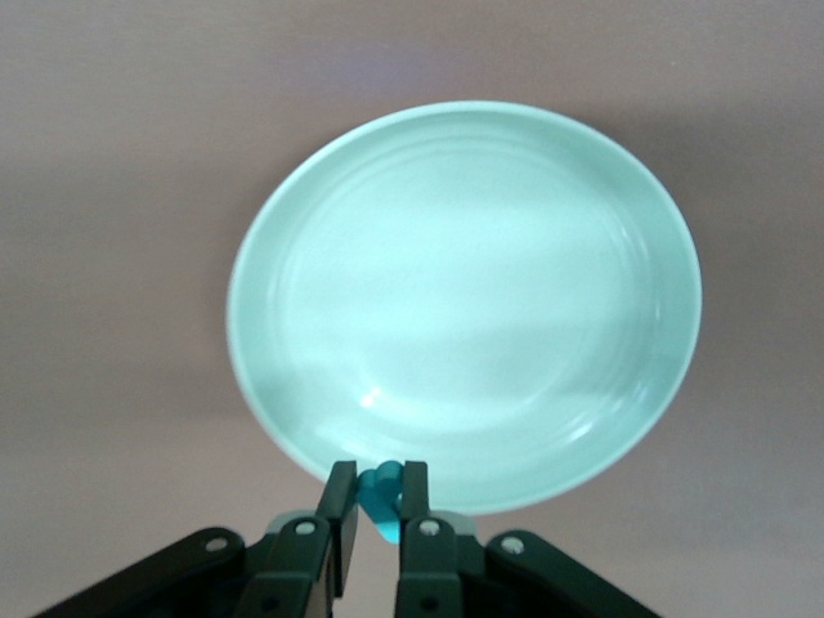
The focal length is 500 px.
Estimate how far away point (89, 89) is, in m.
0.189
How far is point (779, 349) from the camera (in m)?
0.242
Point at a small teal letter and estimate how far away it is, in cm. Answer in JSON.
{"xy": [379, 491], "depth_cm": 15.2}
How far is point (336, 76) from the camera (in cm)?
18.7
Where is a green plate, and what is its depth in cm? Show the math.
Position in the image: (464, 298)
Edge pixels: (241, 245), (689, 361)
Apparent span = √((689 - 241)² + (361 - 245)²) = 463 px
Actual span ≈ 19.2 cm
Depth = focal length × actual span / apparent span = 500 × 19.2 / 463 = 20.7 cm
